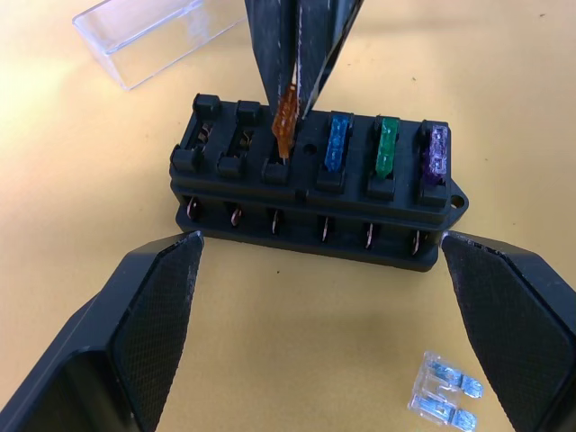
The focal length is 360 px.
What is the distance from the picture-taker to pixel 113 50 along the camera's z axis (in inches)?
6.29

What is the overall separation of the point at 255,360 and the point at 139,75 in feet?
0.482

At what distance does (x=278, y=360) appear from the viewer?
0.114 metres

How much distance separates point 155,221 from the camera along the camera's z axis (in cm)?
14.4

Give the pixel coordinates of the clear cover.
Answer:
[144, 31]

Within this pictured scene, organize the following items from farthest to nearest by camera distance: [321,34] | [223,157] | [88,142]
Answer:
[88,142] → [223,157] → [321,34]

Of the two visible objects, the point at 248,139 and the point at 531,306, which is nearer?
the point at 531,306

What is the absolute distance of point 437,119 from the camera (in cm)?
15.5

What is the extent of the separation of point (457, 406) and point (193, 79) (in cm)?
17.5

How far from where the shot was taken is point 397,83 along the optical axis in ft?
0.549

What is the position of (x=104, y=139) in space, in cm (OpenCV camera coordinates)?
(-8.6, -3.5, 16.5)

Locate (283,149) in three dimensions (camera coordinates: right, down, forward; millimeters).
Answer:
(-1, -20, 114)

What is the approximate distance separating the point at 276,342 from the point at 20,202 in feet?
0.416

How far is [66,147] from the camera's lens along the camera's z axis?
0.164m

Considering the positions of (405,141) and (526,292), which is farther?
(405,141)

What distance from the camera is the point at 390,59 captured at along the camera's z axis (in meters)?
0.175

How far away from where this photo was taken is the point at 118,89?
0.179 m

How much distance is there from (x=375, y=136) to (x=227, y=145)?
0.052m
